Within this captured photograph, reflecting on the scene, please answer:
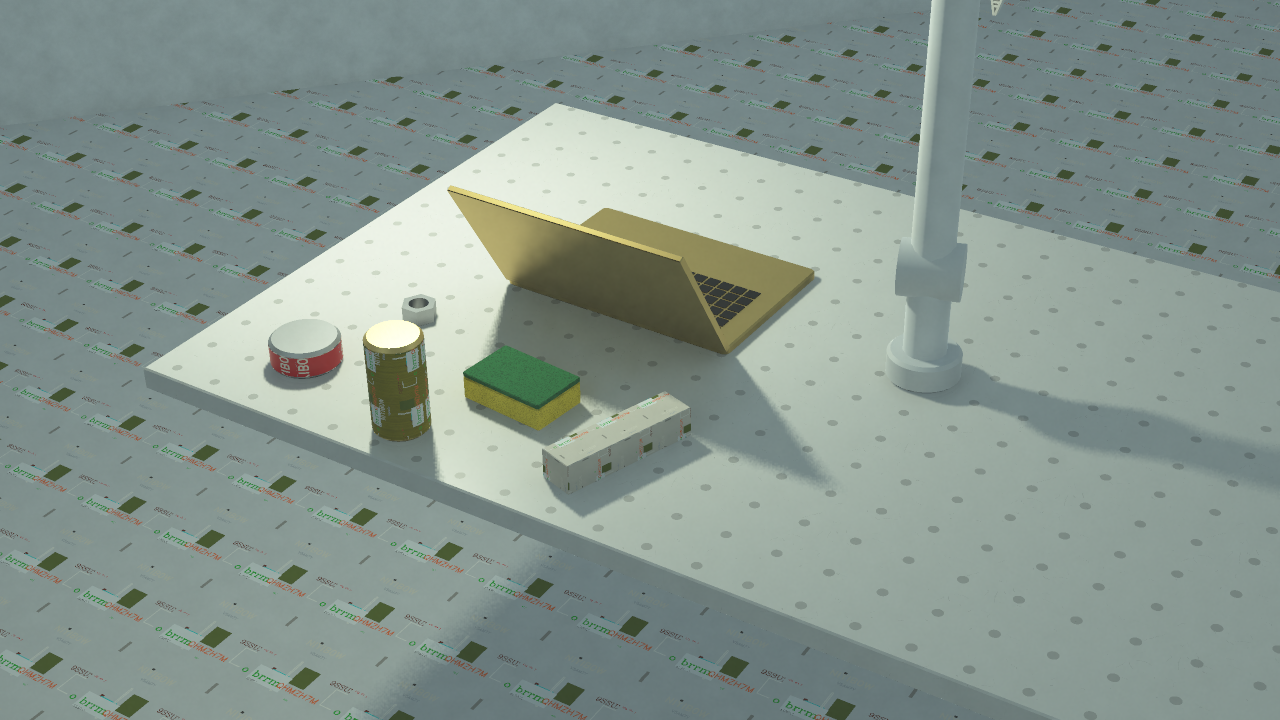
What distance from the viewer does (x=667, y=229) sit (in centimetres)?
246.6

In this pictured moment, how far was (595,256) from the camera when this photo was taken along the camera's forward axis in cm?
216.2

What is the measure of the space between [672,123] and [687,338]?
2.582m

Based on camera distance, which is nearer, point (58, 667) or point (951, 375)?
point (951, 375)

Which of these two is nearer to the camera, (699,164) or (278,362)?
(278,362)

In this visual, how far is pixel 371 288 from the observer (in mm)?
2370

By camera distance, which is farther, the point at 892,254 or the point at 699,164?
the point at 699,164

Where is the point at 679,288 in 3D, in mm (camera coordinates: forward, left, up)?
(2122, -44, 80)

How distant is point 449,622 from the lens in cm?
315.0

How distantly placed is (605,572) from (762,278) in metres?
1.037

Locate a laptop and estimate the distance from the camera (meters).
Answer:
(637,270), 2.136 meters

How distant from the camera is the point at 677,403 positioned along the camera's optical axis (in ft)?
6.812

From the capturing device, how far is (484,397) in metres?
2.134

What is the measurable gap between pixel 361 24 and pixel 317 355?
2898 millimetres

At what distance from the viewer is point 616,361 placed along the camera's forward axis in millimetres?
2220

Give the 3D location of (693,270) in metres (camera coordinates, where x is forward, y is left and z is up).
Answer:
(2.374, -0.067, 0.112)

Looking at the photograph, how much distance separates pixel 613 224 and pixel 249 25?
2.641m

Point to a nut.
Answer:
(419,309)

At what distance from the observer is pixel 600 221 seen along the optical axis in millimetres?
2486
